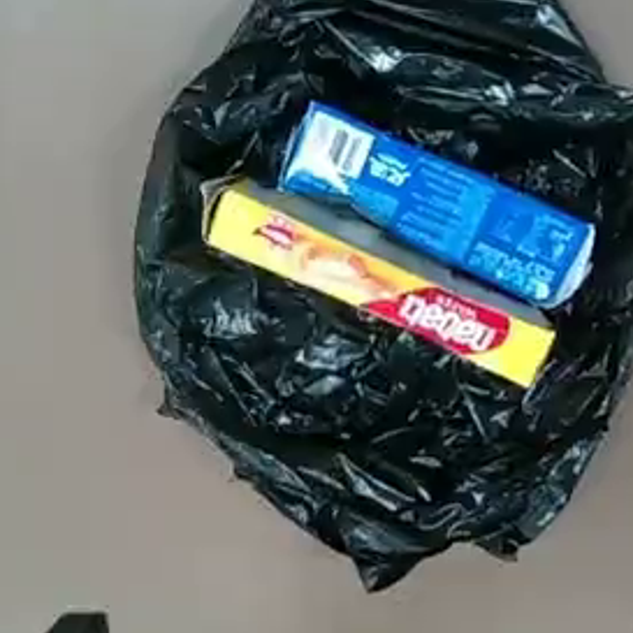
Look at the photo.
How much jaw opening does the long yellow-orange pack at pixel [328, 251] require? A rough figure will do.
approx. 0.04 m
the blue pack at pixel [453, 212], width
A rough figure will do.
approx. 0.05 m
